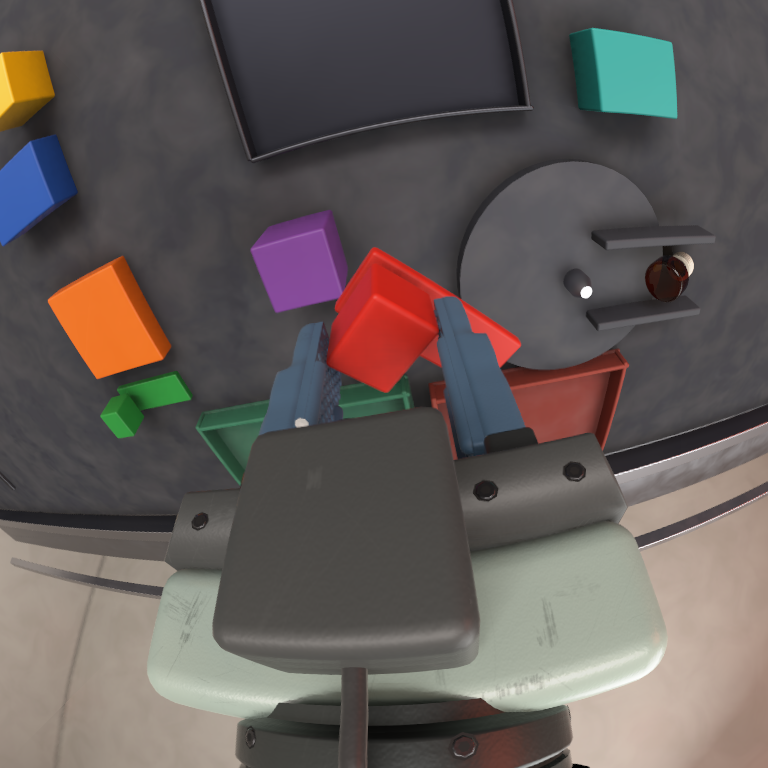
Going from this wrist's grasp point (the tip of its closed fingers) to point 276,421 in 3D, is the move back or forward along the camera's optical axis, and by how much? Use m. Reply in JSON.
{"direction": "back", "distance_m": 0.048}

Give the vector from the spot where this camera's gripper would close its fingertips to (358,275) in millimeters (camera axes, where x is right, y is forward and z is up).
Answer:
(-11, 3, 28)

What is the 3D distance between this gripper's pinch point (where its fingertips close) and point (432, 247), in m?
0.15

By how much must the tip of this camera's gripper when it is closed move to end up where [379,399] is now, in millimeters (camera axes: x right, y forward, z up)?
(-4, 181, -33)

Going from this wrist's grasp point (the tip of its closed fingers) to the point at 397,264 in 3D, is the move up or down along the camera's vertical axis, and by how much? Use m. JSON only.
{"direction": "up", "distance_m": 0.032}

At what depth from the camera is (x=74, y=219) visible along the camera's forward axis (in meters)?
0.23

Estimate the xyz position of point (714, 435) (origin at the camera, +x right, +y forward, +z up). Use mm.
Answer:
(491, 412, -77)

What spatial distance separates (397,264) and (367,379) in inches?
2.07

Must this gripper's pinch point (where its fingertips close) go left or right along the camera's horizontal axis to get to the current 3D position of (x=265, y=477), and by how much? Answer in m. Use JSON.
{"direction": "left", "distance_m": 0.017}

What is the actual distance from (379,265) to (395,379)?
0.146ft

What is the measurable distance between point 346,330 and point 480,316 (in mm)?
74

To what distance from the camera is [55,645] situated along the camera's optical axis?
1.69 metres

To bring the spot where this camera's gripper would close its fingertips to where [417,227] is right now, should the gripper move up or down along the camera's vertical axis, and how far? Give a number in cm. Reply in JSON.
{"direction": "up", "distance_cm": 9.6}

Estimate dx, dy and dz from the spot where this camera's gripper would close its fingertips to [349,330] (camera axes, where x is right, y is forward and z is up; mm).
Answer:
(-12, -27, -1)

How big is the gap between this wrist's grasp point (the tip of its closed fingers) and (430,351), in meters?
0.04

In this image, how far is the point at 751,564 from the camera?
1458mm

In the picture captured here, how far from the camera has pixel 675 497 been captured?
204.0 cm

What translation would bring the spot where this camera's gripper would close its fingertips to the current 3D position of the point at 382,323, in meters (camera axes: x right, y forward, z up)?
(-0.001, -0.029, 0.001)

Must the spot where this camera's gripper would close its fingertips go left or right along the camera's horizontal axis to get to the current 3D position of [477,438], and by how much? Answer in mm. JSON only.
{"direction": "right", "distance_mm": 22}

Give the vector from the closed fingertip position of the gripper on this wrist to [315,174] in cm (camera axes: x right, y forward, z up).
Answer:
(-4.8, 7.8, 12.7)
